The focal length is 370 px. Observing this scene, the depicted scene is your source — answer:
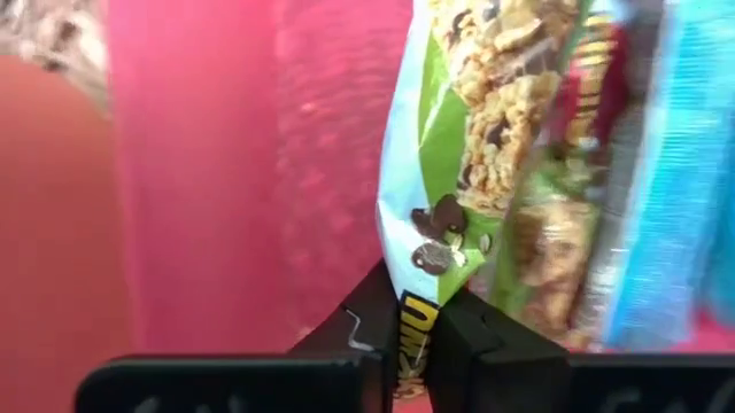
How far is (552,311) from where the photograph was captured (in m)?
0.126

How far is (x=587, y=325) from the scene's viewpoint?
0.417ft

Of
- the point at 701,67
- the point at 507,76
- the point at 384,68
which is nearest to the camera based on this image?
the point at 507,76

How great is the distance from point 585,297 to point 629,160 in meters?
0.048

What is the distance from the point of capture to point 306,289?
145mm

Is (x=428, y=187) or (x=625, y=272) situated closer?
(x=428, y=187)

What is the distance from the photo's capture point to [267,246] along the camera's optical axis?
0.145 metres

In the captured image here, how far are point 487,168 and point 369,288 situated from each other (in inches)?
1.44

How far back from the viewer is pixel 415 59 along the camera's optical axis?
2.88 inches

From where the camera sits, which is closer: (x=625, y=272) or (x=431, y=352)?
(x=431, y=352)

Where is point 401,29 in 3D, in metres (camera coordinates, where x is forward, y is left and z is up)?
(0.131, -0.011, 0.064)

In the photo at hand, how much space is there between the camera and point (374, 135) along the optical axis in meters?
0.135

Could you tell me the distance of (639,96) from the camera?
0.353ft

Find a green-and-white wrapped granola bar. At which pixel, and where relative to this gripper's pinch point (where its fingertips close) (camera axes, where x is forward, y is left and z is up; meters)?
(459, 150), offset (-0.037, -0.007, 0.031)

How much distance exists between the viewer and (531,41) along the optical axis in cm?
6.6

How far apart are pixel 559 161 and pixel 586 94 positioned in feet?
0.070

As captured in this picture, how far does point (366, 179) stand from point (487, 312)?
7.7 centimetres

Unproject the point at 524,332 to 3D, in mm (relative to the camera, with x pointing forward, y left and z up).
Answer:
(64, -26, -21)
